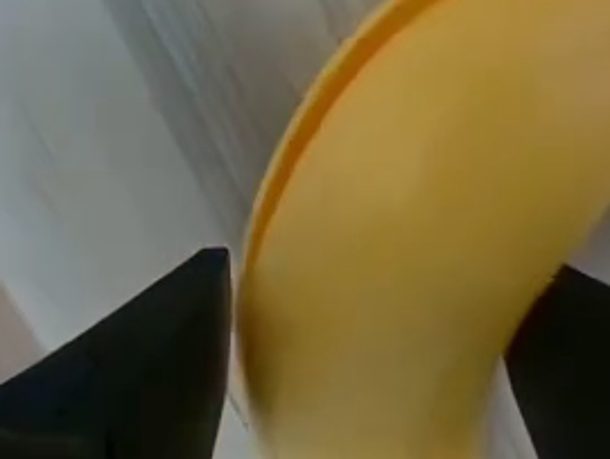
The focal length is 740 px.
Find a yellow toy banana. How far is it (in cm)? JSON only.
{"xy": [468, 188], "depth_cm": 7.9}
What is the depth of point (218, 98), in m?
0.106
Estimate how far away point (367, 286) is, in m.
0.083
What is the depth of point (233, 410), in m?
0.128
